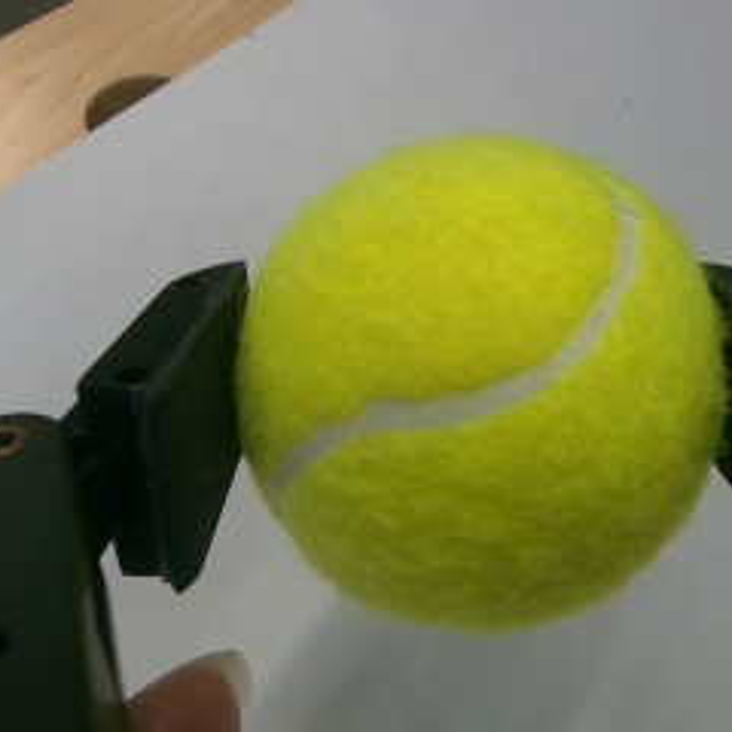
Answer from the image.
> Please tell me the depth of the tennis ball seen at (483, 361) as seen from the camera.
3.0 in
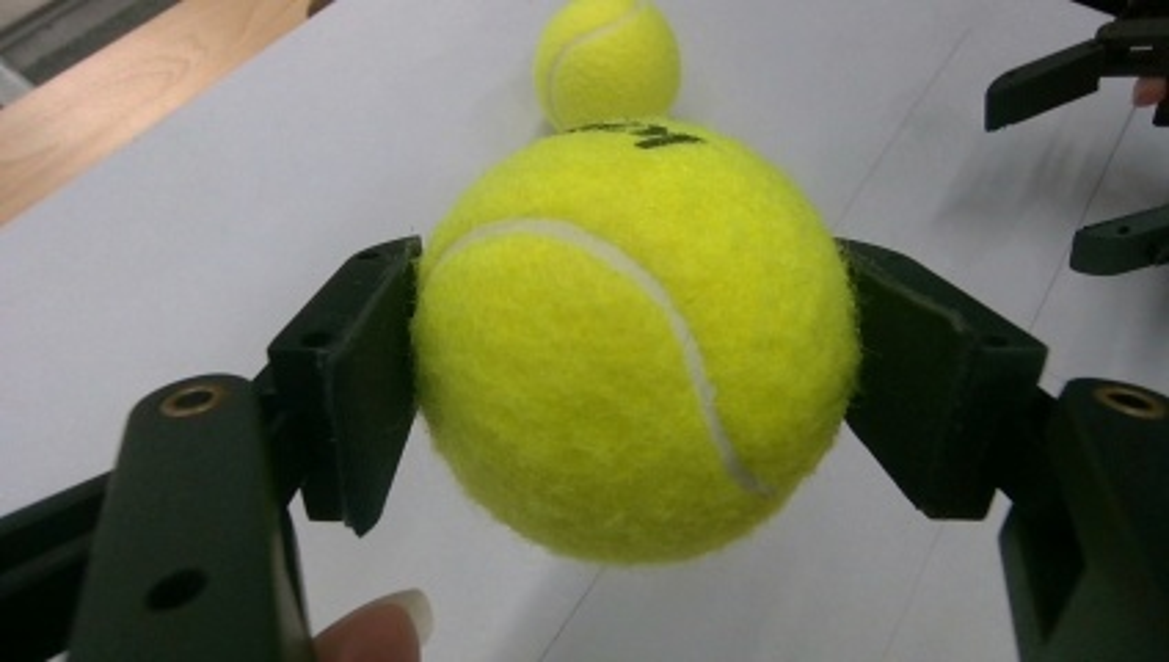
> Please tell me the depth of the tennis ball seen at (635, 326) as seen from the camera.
3.0 in
